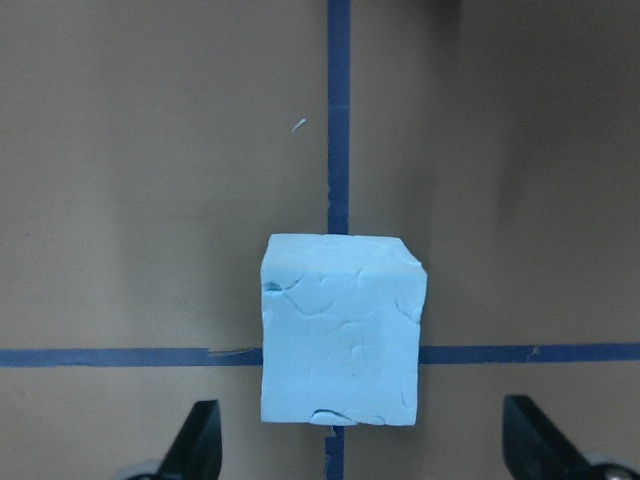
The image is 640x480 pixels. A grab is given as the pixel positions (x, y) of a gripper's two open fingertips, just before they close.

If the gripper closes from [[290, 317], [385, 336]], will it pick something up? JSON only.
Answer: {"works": false, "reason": "too_narrow"}

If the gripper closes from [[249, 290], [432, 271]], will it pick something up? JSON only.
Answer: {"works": true}

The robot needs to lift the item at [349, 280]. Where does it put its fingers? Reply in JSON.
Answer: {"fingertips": [[242, 316], [429, 320]]}

